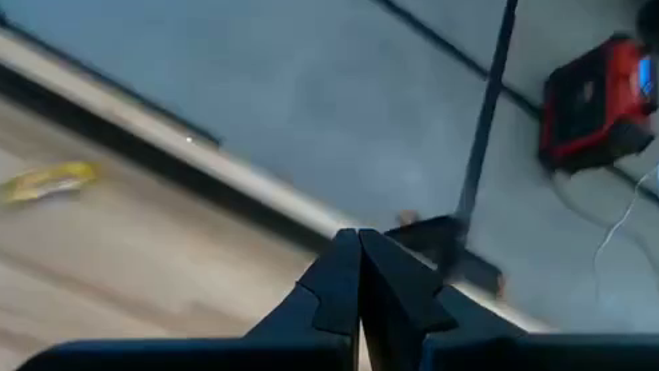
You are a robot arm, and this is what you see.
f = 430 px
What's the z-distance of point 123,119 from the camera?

Around 32 cm.

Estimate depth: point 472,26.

Looks like 194 cm.

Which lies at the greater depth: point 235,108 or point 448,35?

My answer is point 448,35.

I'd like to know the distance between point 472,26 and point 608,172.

Approximately 98 cm.

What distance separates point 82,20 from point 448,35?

Just about 139 cm.

